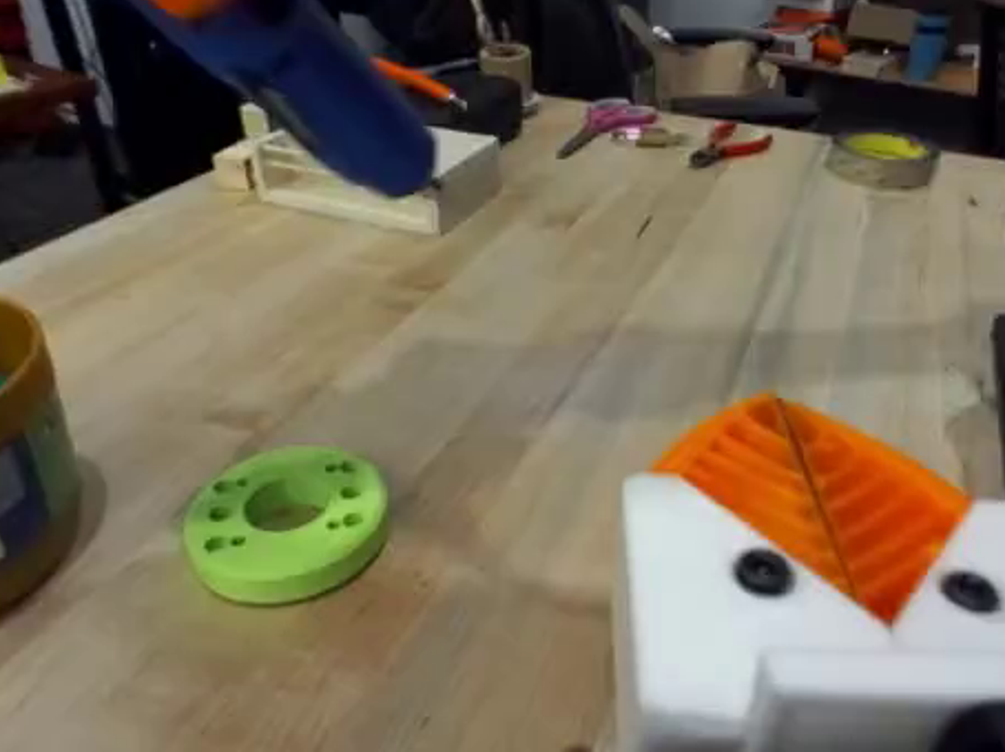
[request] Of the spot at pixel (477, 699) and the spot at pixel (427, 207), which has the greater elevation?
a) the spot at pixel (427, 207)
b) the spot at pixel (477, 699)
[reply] a) the spot at pixel (427, 207)
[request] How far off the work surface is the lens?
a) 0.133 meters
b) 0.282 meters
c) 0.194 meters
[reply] b) 0.282 meters
